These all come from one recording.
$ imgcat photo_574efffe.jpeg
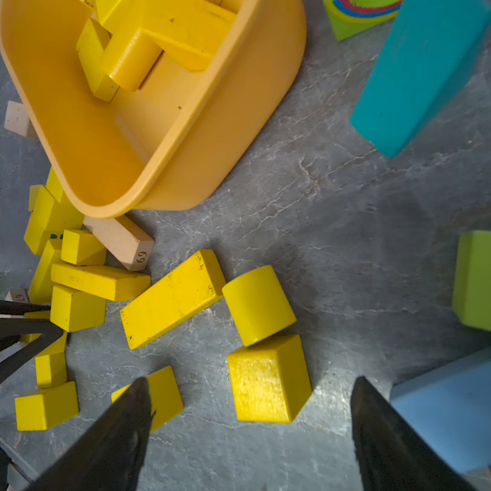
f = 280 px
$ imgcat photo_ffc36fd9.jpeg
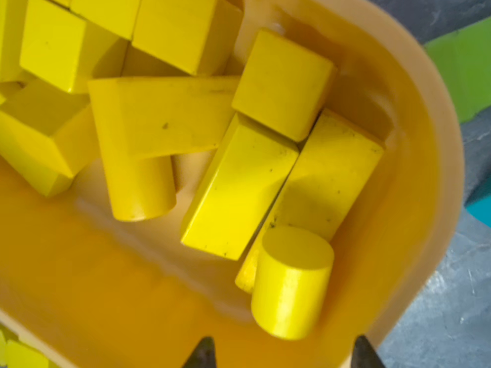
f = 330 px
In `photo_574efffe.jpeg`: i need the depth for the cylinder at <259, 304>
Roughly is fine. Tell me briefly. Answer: Around 136 millimeters.
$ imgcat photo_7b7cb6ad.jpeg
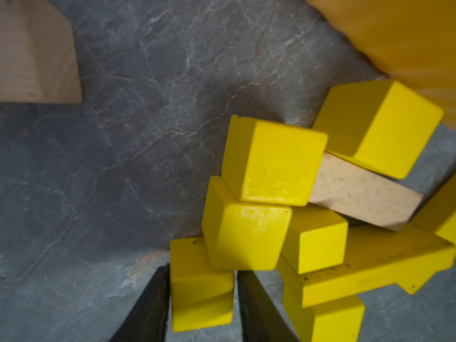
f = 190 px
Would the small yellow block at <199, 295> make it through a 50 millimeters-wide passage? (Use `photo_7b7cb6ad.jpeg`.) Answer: Yes
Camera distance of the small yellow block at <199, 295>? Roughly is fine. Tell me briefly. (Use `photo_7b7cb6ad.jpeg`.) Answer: The camera is 84 millimeters from the small yellow block at <199, 295>.
